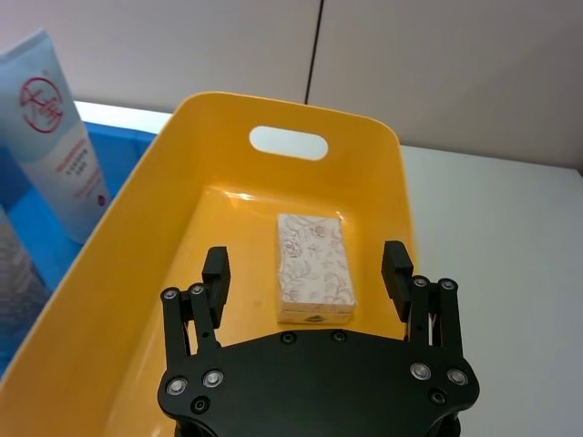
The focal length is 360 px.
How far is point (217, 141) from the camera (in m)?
0.37
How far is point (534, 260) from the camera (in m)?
0.42
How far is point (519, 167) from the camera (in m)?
0.54
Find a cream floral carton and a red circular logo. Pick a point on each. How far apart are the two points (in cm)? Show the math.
Cream floral carton: pixel (314, 295), depth ≈ 30.7 cm
Red circular logo: pixel (41, 100), depth ≈ 24.5 cm
Gap across the image ≈ 24.3 cm
Depth gap = 30.7 - 24.5 = 6.2 cm
Total distance = √(gap across the image² + depth gap²) = √(24.3² + 6.2²) = 25.1 cm
